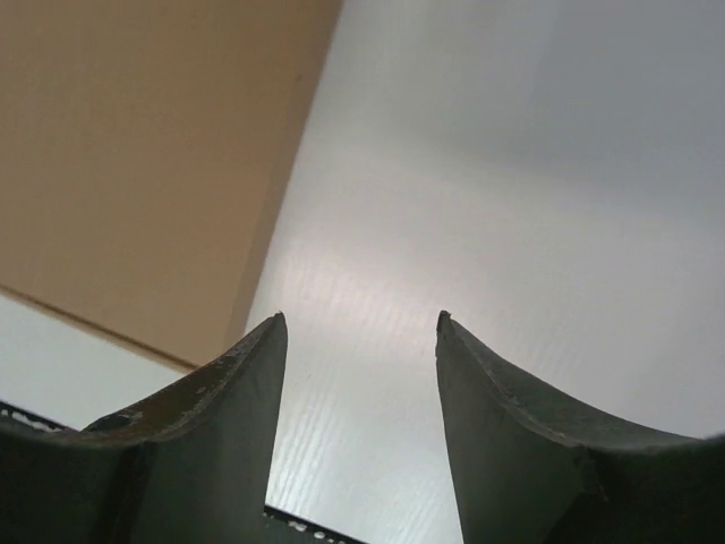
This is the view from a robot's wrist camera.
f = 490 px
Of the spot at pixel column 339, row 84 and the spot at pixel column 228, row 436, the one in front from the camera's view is the spot at pixel column 228, row 436.
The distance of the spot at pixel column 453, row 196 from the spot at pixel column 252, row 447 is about 14.7 cm.
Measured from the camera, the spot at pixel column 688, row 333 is 21.7 cm away.
